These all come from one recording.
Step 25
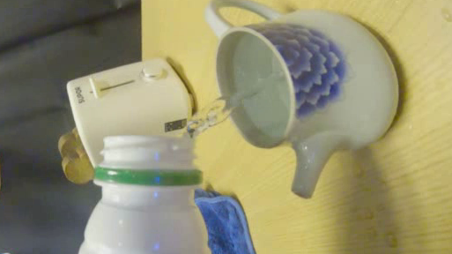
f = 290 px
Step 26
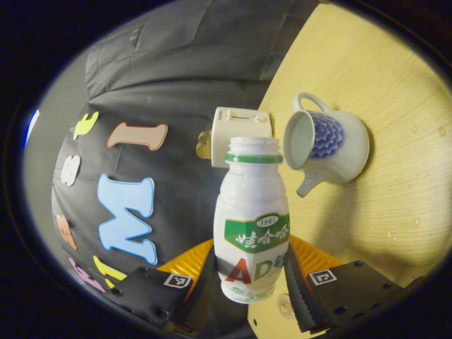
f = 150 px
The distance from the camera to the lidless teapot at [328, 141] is 3.8 in.
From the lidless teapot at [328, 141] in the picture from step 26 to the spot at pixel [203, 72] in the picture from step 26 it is 30.3 in.
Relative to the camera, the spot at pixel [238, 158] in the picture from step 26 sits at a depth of 3.6 in.
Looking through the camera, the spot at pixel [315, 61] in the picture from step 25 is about 4.3 in away.
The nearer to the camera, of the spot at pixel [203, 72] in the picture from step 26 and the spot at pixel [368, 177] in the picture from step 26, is the spot at pixel [368, 177] in the picture from step 26.
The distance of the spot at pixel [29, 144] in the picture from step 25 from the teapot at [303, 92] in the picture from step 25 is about 26.2 in.
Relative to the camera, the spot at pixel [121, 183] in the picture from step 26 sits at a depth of 21.3 in.
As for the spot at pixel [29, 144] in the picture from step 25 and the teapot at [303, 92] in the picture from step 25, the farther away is the spot at pixel [29, 144] in the picture from step 25.
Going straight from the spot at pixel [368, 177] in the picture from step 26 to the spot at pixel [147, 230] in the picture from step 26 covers 25.8 in.
